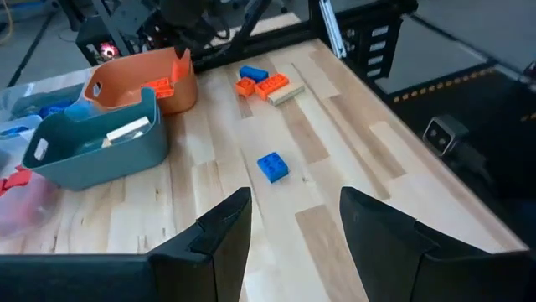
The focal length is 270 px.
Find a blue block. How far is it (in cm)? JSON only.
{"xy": [274, 168], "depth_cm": 41.1}
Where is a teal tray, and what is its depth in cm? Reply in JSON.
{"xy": [79, 164], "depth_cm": 40.8}
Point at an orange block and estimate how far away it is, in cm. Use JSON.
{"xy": [278, 80], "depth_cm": 56.4}
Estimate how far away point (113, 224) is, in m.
0.406
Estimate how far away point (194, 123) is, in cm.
53.5
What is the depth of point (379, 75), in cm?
84.5
